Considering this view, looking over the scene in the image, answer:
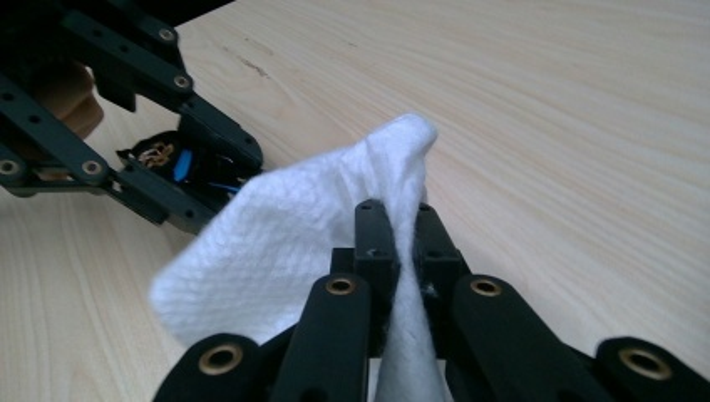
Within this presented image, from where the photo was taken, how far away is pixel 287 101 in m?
0.289

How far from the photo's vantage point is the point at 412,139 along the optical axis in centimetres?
10.5

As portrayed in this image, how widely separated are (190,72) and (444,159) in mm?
269

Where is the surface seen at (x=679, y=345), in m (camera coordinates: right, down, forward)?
(0.122, 0.054, 0.136)

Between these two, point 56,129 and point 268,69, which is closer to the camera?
point 56,129

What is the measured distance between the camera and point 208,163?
0.167 m

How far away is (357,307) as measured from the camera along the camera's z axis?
0.063 meters

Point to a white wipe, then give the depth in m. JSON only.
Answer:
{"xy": [287, 235], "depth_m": 0.111}

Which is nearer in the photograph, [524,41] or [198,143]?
[198,143]

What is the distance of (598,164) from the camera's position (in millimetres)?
197

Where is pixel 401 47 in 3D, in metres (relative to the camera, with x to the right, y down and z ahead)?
(0.040, -0.133, 0.315)

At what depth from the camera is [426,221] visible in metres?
0.094

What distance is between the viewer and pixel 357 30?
0.349 m

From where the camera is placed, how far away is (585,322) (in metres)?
0.147

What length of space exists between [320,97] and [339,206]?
0.193 m

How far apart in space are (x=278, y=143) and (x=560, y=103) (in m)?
0.189

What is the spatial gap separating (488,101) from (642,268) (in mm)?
138

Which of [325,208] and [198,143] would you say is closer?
[325,208]
